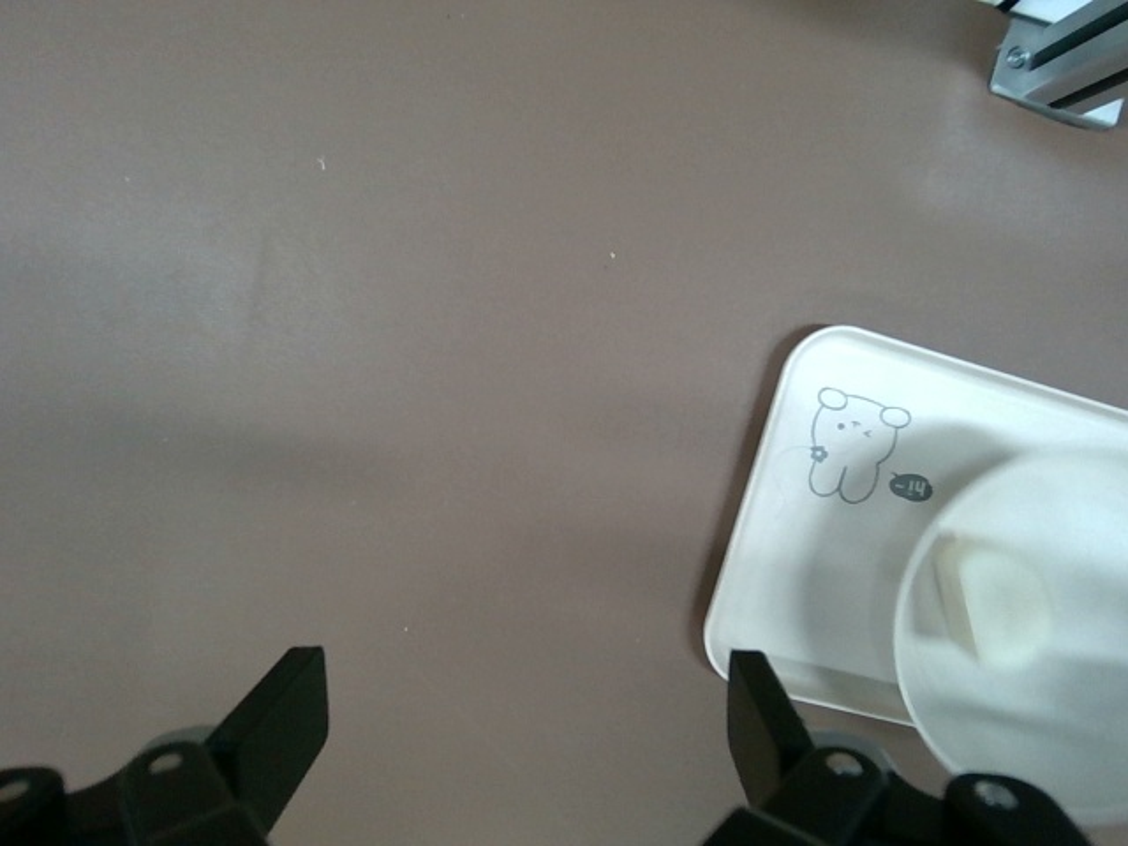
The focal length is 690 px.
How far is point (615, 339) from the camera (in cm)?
38.5
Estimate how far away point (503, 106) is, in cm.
36.6
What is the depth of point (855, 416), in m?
0.398
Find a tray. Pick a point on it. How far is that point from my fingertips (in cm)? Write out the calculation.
Where the fingertips would meet: at (526, 688), depth ≈ 16.4 cm
Tray: at (883, 423), depth ≈ 39.9 cm
Ahead = object depth - fingertip depth = 39.9 - 16.4 = 23.5 cm
Right of the fingertips ≈ 19.5 cm
Down from the fingertips ≈ -6.6 cm
Straight-line distance = √(ahead² + right² + down²) = √(23.5² + 19.5² + (-6.6)²) = 31.2 cm
